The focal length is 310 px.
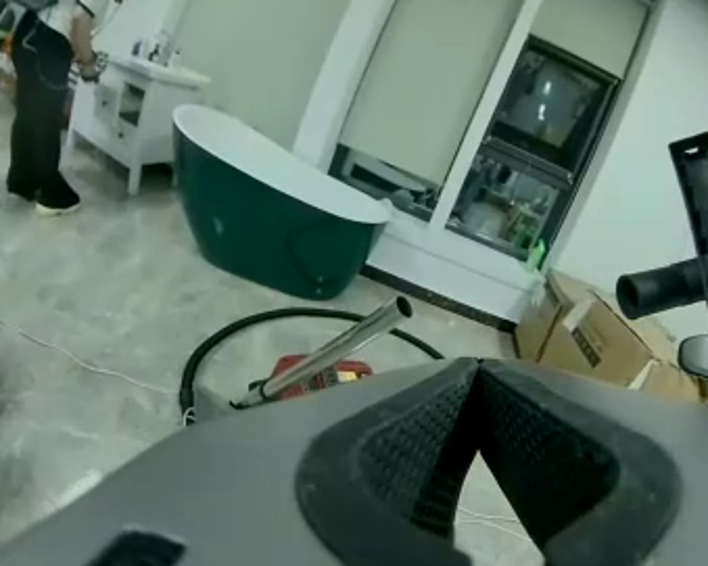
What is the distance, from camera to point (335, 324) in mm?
1637

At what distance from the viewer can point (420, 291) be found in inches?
80.60

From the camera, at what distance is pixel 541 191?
1.788 metres

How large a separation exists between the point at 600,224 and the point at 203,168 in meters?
2.175

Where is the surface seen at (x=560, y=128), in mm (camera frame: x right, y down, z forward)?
(1315, -998, 1576)

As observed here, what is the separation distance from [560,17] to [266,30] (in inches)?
80.60

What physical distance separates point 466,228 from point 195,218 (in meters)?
1.633

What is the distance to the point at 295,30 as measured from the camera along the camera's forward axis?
5.870 feet

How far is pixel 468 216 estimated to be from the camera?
79.86 inches

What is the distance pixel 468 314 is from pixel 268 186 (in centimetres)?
140.8

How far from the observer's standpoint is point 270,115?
6.761 feet

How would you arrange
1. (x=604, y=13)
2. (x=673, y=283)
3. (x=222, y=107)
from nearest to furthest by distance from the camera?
(x=673, y=283) → (x=604, y=13) → (x=222, y=107)

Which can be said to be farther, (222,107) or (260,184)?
(222,107)

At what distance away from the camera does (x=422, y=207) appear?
2104 millimetres

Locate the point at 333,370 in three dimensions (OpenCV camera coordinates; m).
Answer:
(-0.050, 0.194, 0.741)

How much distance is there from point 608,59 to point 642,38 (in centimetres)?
31.6

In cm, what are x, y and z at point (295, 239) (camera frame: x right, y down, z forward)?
(-27.9, -20.0, 155.5)

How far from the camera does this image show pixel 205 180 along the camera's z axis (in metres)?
1.439

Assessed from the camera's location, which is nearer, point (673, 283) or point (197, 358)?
point (673, 283)

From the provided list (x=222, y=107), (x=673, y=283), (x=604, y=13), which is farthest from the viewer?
(x=222, y=107)

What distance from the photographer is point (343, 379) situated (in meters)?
0.776

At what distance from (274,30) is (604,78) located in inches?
91.68

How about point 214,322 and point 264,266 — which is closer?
point 214,322
